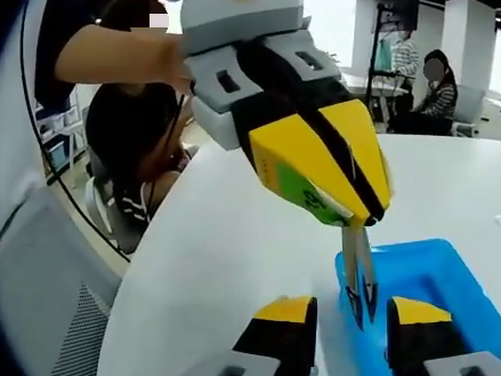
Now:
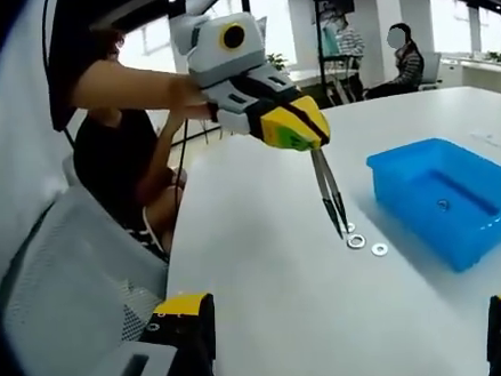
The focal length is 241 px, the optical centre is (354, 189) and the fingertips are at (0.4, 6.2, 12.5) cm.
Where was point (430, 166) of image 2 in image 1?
[424, 270]
